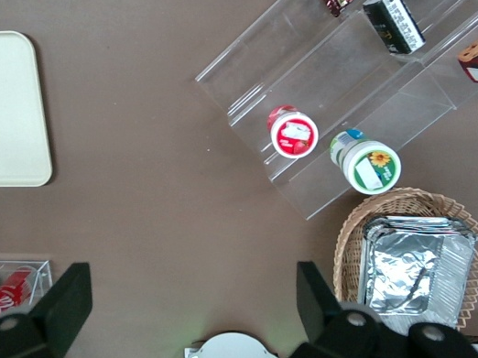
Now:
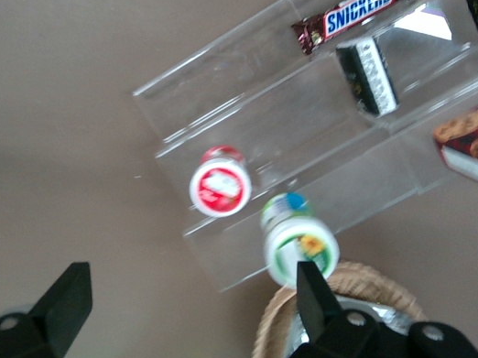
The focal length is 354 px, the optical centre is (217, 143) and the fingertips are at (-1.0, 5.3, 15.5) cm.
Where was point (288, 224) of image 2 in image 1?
[358, 148]
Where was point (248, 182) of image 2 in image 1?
[315, 126]
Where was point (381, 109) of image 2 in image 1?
[411, 46]
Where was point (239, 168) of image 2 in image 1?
[306, 117]
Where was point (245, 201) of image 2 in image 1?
[316, 141]
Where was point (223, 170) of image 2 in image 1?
[295, 121]
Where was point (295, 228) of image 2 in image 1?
[365, 149]
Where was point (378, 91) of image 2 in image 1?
[407, 32]
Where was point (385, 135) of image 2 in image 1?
[419, 67]
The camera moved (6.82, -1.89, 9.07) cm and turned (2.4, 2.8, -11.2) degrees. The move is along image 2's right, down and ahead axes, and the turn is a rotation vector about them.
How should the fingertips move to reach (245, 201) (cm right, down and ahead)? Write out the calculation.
Match in image 1: (316, 141)
Lens distortion: small
Without the rotation = (316, 141) rotated by (-2.4, -2.8, 11.2) degrees = (295, 173)
Shift in x = 295 − 245 = 50 px
Pixels from centre = 295 − 217 = 78 px
Depth = (focal length × move right − pixels from centre × move ahead) / shift = (354 × 6.82 − 78 × 9.07) / 50 = (2414.28 − 707.46) / 50 = 1706.82 / 50 = 34.1 cm
Right of the camera = (x − centre x) × depth / focal length = (245 − 217) × 34.1 / 354 = 2.7 cm
Down from the camera = (y − centre y) × depth / focal length = (201 − 143) × 34.1 / 354 = 5.6 cm
From the fingertips = (right, down, depth) − fingertips = (2.7, 5.6, 34.1) − (-1.0, 5.3, 15.5) = (3.7, 0.3, 18.6) cm
Between the fingers? no
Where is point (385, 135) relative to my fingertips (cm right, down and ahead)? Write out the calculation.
Match in image 1: (419, 67)
Lens distortion: small
Without the rotation = (419, 67) rotated by (-2.4, -2.8, 11.2) degrees = (405, 122)
Shift in x = 405 − 385 = 20 px
Pixels from centre = 405 − 217 = 188 px
Depth = (focal length × move right − pixels from centre × move ahead) / shift = (354 × 6.82 − 188 × 9.07) / 20 = (2414.28 − 1705.16) / 20 = 709.12 / 20 = 35.5 cm
Right of the camera ≈ 17.0 cm
Down from the camera ≈ -0.7 cm
From the fingertips = (right, down, depth) − fingertips = (17.0, -0.7, 35.5) − (-1.0, 5.3, 15.5) = (18.0, -6.0, 20.0) cm
Between the fingers? no
